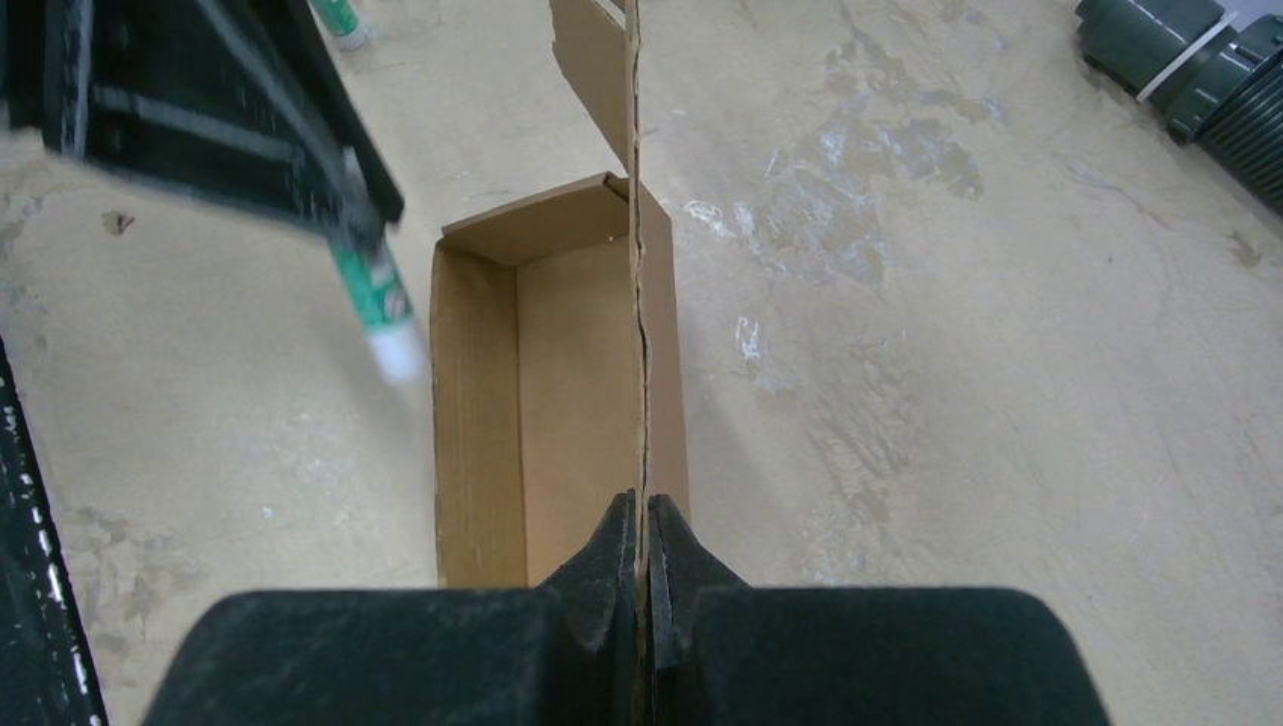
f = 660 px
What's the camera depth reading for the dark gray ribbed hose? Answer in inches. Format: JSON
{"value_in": 13.6}

